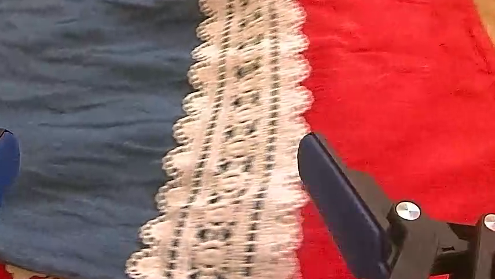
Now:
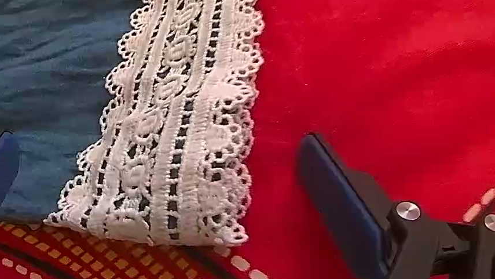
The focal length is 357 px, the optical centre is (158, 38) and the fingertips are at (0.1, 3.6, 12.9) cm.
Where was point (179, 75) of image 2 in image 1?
[240, 171]
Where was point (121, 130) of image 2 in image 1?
[188, 214]
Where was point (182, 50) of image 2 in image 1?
[242, 149]
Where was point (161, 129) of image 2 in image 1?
[234, 222]
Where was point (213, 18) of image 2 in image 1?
[270, 124]
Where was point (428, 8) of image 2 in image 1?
[435, 132]
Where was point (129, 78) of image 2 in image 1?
[188, 164]
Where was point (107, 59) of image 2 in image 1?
[165, 141]
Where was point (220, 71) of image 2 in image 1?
[278, 174]
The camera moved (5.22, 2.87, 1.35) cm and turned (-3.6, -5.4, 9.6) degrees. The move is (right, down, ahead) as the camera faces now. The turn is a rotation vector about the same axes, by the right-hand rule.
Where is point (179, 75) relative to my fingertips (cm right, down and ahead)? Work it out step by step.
Same point in image 1: (240, 171)
Lens distortion: too large to triangulate
Depth by eye: about 13.5 cm
Right of the camera = (x - centre x) * depth / focal length = (179 - 158) * 13.5 / 357 = 0.8 cm
Down from the camera = (y - centre y) * depth / focal length = (75 - 38) * 13.5 / 357 = 1.4 cm
Offset = (right, down, depth) - fingertips = (0.8, 1.4, 13.5) - (0.1, 3.6, 12.9) = (0.7, -2.2, 0.6) cm
Between the fingers? no
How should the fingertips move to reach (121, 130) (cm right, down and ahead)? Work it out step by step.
Same point in image 1: (188, 214)
Lens distortion: large, but it has little effect on this depth
Without the rotation = (188, 214) rotated by (3.6, 5.4, -9.6) degrees = (248, 179)
Disparity in x = 248 - 121 = 127 px
Pixels from centre = 248 - 158 = 90 px
Depth = (focal length * move right - pixels from centre * move ahead) / disparity = (357 * 5.22 - 90 * 1.35) / 127 = (1863.54 - 121.5) / 127 = 1742.04 / 127 = 13.7 cm
Right of the camera = (x - centre x) * depth / focal length = (121 - 158) * 13.7 / 357 = -1.4 cm
Down from the camera = (y - centre y) * depth / focal length = (130 - 38) * 13.7 / 357 = 3.5 cm
Offset = (right, down, depth) - fingertips = (-1.4, 3.5, 13.7) - (0.1, 3.6, 12.9) = (-1.5, -0.1, 0.8) cm
Between the fingers? maybe
